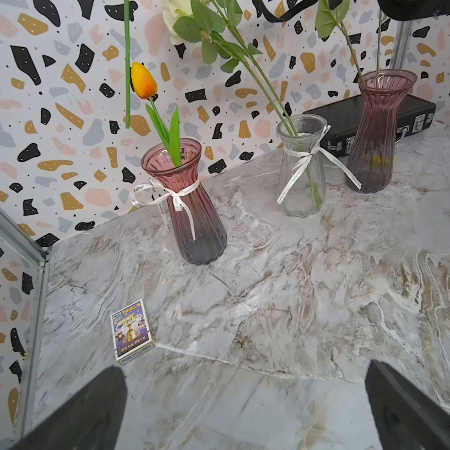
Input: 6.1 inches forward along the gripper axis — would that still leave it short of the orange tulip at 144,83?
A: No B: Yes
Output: B
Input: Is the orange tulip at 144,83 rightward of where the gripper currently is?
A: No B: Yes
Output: A
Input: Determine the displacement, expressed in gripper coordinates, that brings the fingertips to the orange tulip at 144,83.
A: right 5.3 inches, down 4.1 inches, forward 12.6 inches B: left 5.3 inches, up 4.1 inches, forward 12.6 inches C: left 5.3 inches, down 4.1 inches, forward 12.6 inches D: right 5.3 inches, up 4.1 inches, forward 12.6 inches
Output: B
